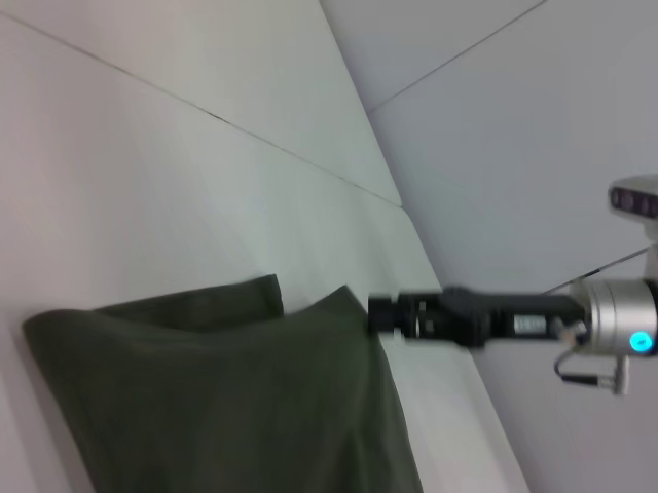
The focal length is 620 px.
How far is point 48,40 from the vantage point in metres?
0.391

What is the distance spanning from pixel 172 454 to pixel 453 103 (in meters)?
0.775

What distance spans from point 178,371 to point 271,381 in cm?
6.4

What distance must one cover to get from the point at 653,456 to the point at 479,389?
0.221 meters

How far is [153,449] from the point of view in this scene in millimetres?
282

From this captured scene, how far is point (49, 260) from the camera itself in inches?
12.27

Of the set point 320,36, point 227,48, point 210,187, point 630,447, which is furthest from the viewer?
point 320,36

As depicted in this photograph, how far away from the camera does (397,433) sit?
45.0 cm

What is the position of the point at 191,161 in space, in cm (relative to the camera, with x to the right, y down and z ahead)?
(-9.8, -6.7, 47.1)

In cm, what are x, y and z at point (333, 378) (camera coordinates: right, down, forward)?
(0.8, 8.3, 40.5)

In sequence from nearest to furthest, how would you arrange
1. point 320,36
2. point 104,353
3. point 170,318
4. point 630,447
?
point 104,353 < point 170,318 < point 630,447 < point 320,36

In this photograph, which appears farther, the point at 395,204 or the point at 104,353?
the point at 395,204

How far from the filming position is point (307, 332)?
41.2 cm

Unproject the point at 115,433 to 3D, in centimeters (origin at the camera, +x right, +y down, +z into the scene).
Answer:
(-9.1, 8.1, 27.8)

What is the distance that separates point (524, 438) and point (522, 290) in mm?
200

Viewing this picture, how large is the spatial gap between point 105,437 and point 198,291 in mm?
135

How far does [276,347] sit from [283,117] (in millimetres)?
365

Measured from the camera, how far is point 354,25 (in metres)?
1.026

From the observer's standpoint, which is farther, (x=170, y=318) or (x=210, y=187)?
(x=210, y=187)

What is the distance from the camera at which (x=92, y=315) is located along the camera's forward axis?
307 mm

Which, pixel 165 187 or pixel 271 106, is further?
pixel 271 106

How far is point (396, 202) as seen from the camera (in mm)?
912

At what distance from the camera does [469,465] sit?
67.7 cm
